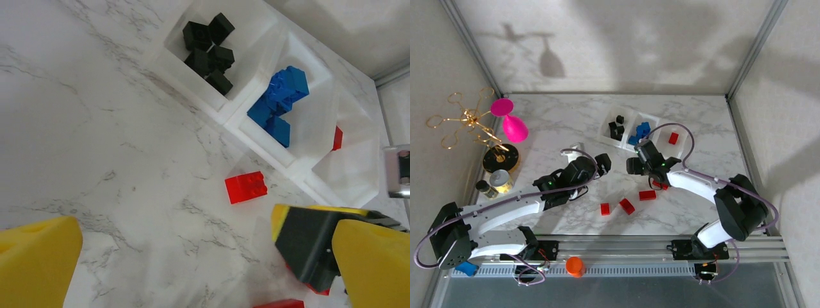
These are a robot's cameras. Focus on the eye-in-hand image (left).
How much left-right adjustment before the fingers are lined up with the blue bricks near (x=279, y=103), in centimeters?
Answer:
The lateral offset of the blue bricks near (x=279, y=103) from the gripper fingertips is 10.4 centimeters right.
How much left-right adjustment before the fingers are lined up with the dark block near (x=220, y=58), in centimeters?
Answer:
The lateral offset of the dark block near (x=220, y=58) from the gripper fingertips is 1.7 centimeters right.
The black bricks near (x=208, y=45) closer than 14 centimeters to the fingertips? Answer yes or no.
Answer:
No
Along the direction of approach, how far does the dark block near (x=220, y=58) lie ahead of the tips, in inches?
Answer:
Moving straight along its axis, the tool tip reaches the level of the dark block near (x=220, y=58) after 11.2 inches.
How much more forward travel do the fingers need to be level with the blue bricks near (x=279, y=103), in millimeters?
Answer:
The remaining forward travel before the fingers are even with the blue bricks near (x=279, y=103) is 292 millimeters.
